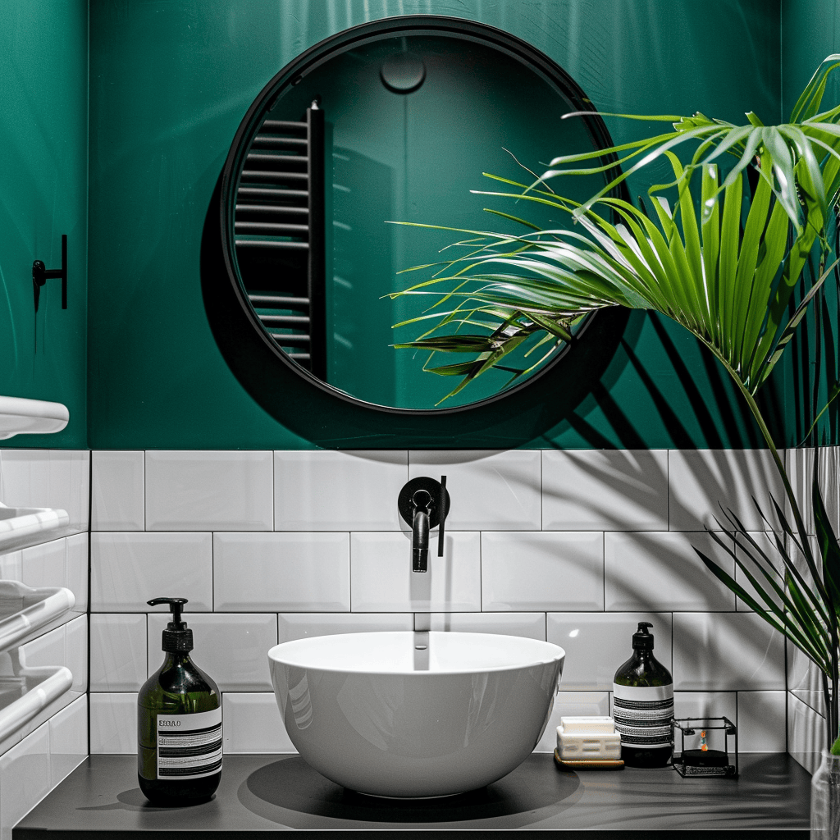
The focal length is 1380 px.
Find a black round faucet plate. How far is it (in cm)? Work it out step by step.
Location: (431, 490)
Endpoints: (397, 497), (449, 502)
Apparent size = √((449 − 397)² + (502 − 497)²) = 52 px
Real size ≈ 6.8 cm
Distance from the camera = focal length × real size / apparent size = 1380 × 6.8 / 52 = 180.5 cm
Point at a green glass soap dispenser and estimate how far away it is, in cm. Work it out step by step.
Location: (179, 723)
Endpoints: (175, 598), (179, 801)
Apparent size = √((179 − 175)² + (801 − 598)²) = 203 px
Real size ≈ 23.8 cm
Distance from the camera = focal length × real size / apparent size = 1380 × 23.8 / 203 = 161.8 cm
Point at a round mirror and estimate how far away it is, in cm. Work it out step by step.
Location: (380, 174)
Endpoints: (292, 369), (484, 26)
Apparent size = √((484 − 292)² + (369 − 26)²) = 393 px
Real size ≈ 52.9 cm
Distance from the camera = focal length × real size / apparent size = 1380 × 52.9 / 393 = 185.8 cm
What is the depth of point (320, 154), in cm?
185.5
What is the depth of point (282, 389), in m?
1.84
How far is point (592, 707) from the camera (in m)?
1.81
